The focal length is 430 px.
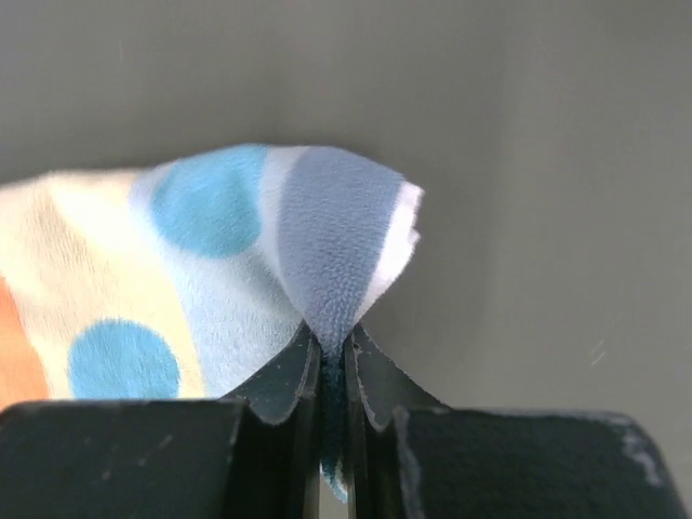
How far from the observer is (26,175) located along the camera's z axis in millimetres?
169

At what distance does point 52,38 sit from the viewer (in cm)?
16.2

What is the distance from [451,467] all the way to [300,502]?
0.121ft

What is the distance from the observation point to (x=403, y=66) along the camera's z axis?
16.6 cm

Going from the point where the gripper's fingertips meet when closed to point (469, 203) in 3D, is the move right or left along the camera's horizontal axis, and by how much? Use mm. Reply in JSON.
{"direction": "right", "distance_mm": 54}

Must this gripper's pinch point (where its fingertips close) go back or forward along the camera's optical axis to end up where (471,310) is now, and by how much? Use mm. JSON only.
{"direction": "forward", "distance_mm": 31}

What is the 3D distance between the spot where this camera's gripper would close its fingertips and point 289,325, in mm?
17

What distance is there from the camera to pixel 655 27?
0.165 m

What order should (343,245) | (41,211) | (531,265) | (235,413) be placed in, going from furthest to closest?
(531,265) → (41,211) → (343,245) → (235,413)

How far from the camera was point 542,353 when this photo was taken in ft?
0.601

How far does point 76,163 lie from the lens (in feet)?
0.554

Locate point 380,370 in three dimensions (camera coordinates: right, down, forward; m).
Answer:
(0.007, 0.023, 0.093)

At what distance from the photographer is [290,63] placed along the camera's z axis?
0.165 m

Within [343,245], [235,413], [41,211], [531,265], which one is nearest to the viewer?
[235,413]

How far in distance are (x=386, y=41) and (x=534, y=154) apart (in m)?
0.074

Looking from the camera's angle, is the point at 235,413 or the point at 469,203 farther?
the point at 469,203

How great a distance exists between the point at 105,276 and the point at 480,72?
0.164 metres

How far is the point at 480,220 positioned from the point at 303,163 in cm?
7.9

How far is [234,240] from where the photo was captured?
0.147 m

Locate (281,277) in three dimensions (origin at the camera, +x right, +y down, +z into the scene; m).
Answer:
(-0.020, 0.004, 0.134)

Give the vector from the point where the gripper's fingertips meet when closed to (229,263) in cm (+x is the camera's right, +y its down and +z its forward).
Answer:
(-3.7, -2.0, 0.0)

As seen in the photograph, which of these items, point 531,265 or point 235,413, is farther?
point 531,265

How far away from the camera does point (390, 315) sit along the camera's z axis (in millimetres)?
180

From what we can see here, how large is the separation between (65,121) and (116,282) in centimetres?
6.9

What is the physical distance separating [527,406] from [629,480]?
17.4cm

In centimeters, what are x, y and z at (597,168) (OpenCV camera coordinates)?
(10.3, -3.9, 17.2)

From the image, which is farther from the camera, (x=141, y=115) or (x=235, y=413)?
(x=141, y=115)
